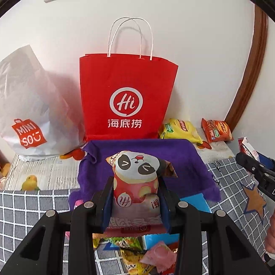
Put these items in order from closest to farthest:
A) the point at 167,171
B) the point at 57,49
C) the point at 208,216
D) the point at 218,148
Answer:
the point at 208,216 → the point at 167,171 → the point at 57,49 → the point at 218,148

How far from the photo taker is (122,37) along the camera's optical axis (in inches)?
11.24

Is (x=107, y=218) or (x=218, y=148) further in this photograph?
(x=218, y=148)

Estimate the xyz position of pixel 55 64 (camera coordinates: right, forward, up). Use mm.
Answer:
(-238, 280, 219)

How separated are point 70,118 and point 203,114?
54.2cm

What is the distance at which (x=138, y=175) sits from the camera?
0.089 m

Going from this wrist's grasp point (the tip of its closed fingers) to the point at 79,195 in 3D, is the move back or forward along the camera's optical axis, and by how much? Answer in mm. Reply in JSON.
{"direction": "forward", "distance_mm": 101}

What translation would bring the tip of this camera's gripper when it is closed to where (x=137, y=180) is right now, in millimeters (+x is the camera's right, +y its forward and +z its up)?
(3, -40, 15)

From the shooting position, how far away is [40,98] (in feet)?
0.704

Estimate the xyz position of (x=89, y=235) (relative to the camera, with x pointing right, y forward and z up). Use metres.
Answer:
(-0.024, 0.049, -0.049)

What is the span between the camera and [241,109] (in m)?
0.503

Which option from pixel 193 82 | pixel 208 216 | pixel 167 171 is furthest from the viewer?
pixel 193 82

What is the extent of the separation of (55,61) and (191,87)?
476 mm

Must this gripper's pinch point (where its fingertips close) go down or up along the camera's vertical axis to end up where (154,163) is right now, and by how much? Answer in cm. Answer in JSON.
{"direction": "up", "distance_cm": 2.5}

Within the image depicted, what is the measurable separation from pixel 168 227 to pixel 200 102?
1.794 feet

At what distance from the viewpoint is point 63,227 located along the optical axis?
0.056m

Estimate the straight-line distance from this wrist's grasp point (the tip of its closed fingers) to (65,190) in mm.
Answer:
225

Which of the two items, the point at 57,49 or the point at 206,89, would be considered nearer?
the point at 57,49

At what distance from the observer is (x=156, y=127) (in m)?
0.386

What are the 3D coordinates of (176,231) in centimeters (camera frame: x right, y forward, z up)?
(2.3, 5.9, -5.4)

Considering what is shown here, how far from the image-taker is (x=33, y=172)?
278 millimetres

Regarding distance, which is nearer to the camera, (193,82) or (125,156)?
(125,156)

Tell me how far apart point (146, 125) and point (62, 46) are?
1.141 feet

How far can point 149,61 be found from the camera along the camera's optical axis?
0.836ft

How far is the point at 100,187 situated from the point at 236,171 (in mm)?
483

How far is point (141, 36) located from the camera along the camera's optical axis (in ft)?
0.964

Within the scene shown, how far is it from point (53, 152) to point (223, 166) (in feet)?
1.852
